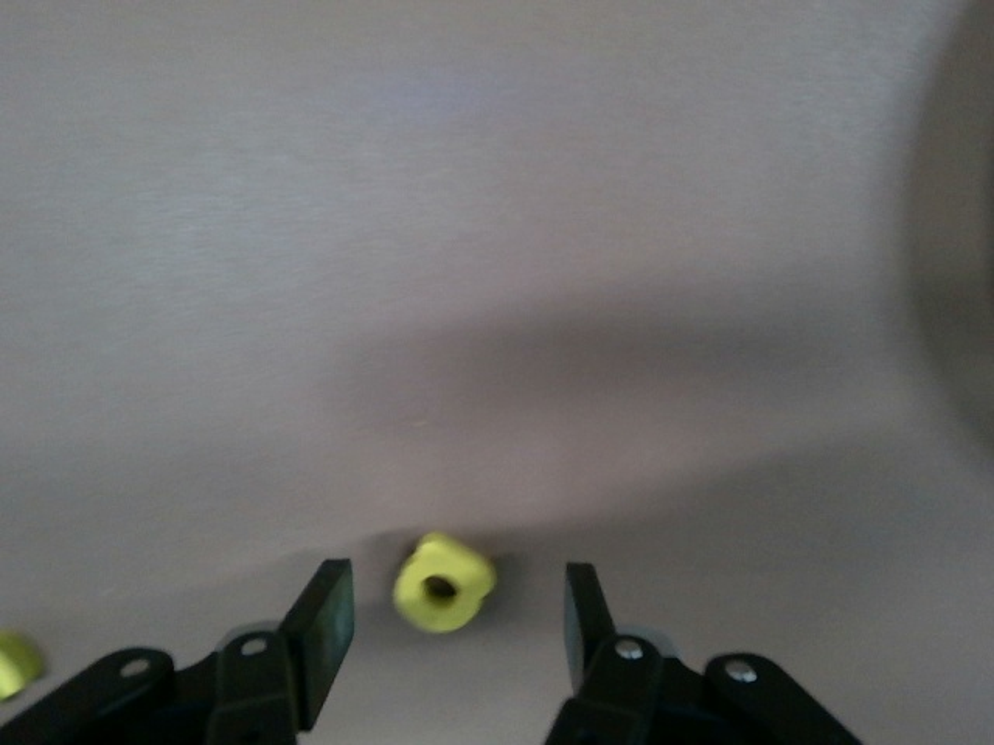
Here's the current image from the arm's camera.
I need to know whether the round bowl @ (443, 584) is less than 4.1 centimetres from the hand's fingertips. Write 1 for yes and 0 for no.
1

